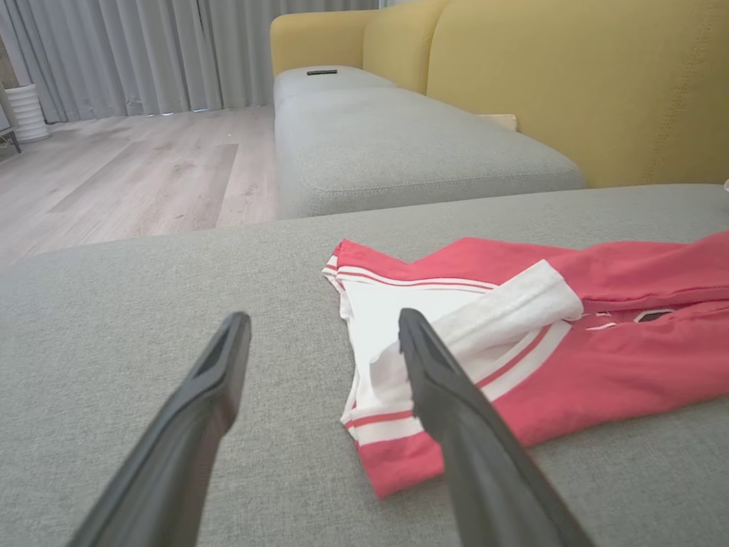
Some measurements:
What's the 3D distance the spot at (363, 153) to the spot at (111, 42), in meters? 3.541
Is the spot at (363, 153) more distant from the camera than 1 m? No.
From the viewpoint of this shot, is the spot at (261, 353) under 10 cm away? No.
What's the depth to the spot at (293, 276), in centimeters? 32.0
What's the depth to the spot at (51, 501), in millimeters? 161
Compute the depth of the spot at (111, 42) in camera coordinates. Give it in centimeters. 295.5
